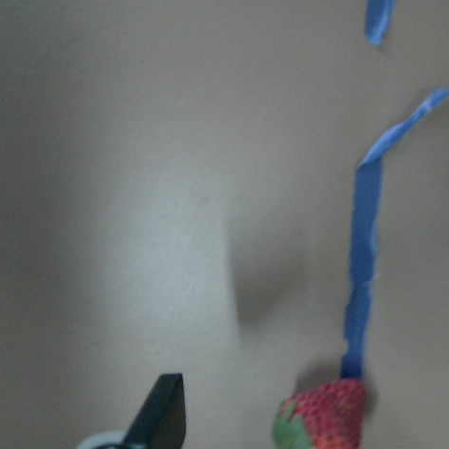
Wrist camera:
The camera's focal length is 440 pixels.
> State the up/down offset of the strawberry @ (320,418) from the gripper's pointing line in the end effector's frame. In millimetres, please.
13 mm down
